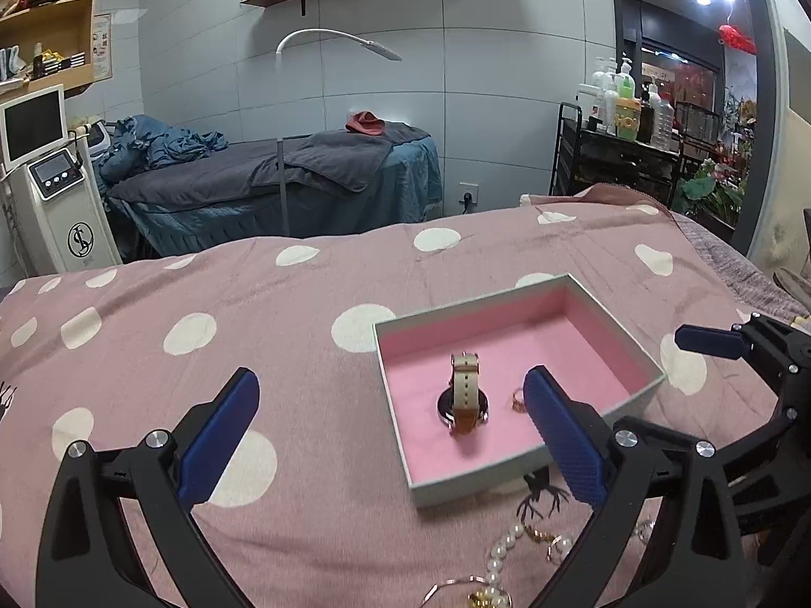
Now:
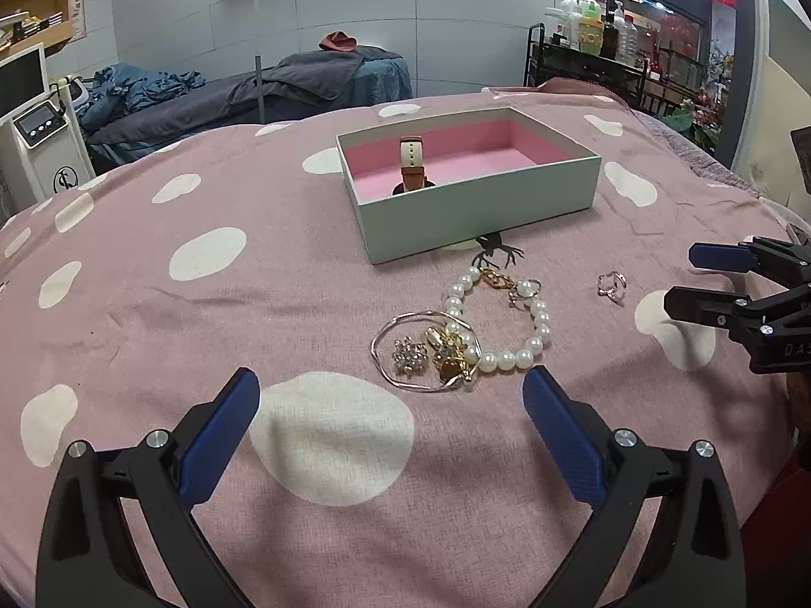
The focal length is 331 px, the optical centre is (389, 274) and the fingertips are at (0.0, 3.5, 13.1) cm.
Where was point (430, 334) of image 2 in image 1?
[470, 604]
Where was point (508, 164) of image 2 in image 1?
[561, 347]
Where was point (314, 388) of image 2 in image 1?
out of view
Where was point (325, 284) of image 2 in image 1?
[369, 539]
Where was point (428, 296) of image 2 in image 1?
[471, 554]
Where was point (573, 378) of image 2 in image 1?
out of view
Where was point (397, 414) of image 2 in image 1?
out of view
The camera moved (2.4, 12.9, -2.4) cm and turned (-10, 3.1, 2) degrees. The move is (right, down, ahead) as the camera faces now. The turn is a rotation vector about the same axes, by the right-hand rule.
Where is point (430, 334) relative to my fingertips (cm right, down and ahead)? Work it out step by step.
In image 1: (470, 604)
Lens distortion: too large to triangulate
Estimated depth ~ 17.1 cm
Right of the camera = (x - centre x) * depth / focal length = (430 - 389) * 17.1 / 331 = 2.1 cm
Down from the camera = (y - centre y) * depth / focal length = (334 - 274) * 17.1 / 331 = 3.1 cm
Offset = (right, down, depth) - fingertips = (2.1, 3.1, 17.1) - (0.0, 3.5, 13.1) = (2.1, -0.4, 4.0) cm
Would closing now pinch that exact spot? no
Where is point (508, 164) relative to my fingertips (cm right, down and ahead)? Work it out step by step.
In image 1: (561, 347)
Lens distortion: too large to triangulate
Estimated depth ~ 31.5 cm
Right of the camera ~ 12.4 cm
Down from the camera ~ -11.5 cm
Offset = (right, down, depth) - fingertips = (12.4, -11.5, 31.5) - (0.0, 3.5, 13.1) = (12.4, -15.0, 18.4) cm
Would closing now pinch that exact spot? no
